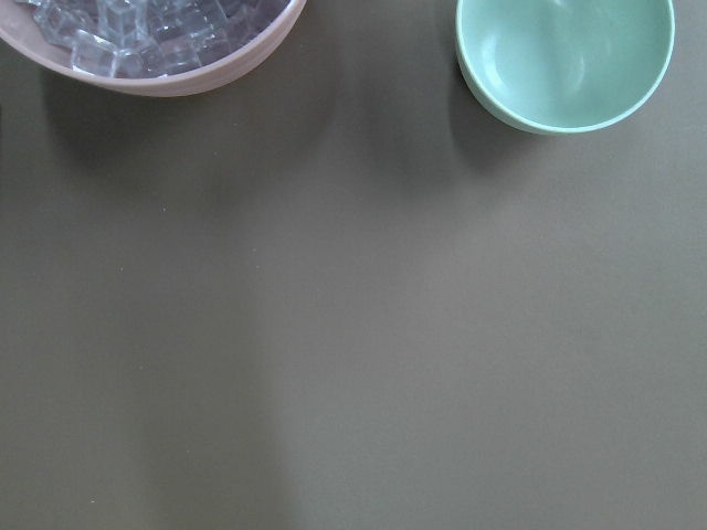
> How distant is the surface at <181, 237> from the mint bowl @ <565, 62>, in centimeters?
29.3cm.
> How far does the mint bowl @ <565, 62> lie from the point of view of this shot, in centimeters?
35.7cm.
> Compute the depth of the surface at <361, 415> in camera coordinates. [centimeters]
35.4cm.
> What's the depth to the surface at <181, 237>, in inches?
13.8in.
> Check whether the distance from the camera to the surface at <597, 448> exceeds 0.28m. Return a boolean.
True
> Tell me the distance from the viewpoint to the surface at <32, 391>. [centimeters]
34.4cm.
